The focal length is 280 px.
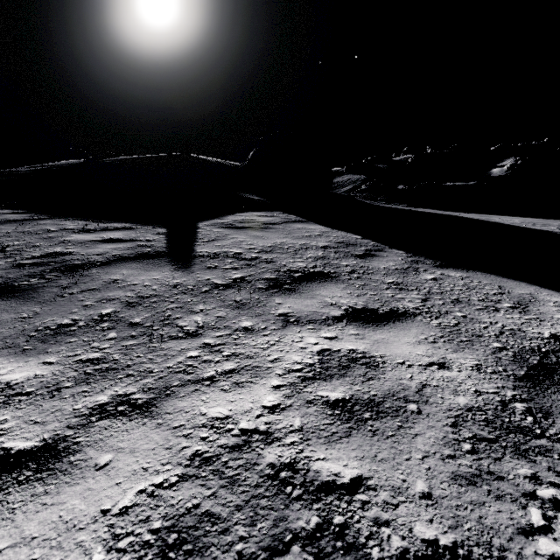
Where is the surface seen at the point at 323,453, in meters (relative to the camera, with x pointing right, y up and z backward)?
(0.17, -0.67, -1.07)

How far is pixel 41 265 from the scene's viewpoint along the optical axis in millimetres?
3406

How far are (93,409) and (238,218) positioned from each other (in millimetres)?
6274

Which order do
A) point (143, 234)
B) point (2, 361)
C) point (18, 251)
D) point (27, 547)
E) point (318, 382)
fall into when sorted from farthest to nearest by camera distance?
1. point (143, 234)
2. point (18, 251)
3. point (2, 361)
4. point (318, 382)
5. point (27, 547)

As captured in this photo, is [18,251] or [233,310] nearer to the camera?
[233,310]

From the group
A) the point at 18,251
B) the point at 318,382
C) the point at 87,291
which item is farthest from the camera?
the point at 18,251

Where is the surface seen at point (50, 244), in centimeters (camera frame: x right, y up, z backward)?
(-353, 54, -430)

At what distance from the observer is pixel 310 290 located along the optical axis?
2908 millimetres

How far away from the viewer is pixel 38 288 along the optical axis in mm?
2824

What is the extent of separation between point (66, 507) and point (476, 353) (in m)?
2.26

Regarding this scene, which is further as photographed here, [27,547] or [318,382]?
[318,382]

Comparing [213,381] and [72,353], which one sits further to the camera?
[72,353]

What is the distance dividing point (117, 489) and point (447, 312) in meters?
2.62

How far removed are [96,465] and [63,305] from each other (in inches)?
79.6

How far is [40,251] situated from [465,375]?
513 cm

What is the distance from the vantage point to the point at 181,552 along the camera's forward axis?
75 centimetres

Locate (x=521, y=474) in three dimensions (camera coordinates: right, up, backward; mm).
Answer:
(883, -713, -1025)

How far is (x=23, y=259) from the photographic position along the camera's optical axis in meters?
3.63

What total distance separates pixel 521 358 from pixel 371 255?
263 cm

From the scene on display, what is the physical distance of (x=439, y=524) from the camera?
848mm

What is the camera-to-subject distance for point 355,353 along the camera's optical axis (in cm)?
182

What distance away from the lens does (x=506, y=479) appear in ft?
3.30

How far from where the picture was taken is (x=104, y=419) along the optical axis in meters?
1.24
